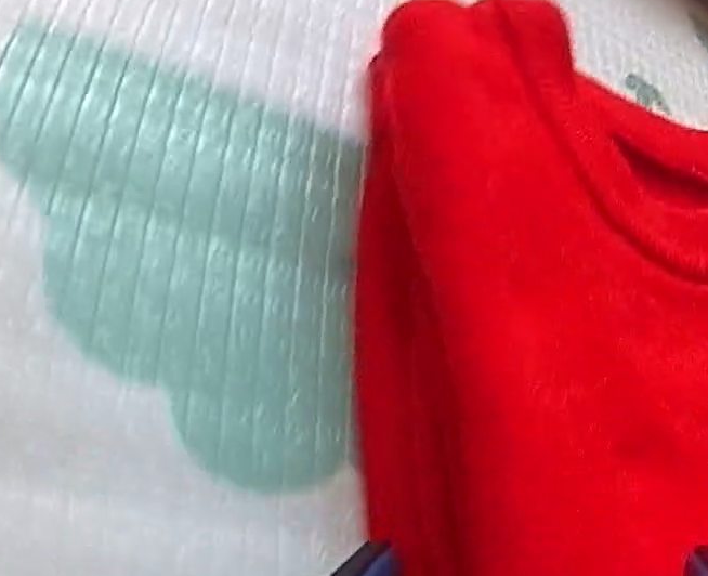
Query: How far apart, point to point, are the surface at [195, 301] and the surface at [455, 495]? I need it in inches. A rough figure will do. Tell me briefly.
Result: Looks like 3 inches.
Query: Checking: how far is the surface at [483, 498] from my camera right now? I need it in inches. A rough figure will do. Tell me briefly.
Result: 6 inches, roughly.
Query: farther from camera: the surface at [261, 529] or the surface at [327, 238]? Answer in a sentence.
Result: It's the surface at [327, 238].
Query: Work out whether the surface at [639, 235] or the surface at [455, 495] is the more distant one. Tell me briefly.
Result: Looks like the surface at [639, 235].
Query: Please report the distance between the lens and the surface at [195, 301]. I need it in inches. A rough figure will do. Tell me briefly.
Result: Roughly 7 inches from the viewpoint.
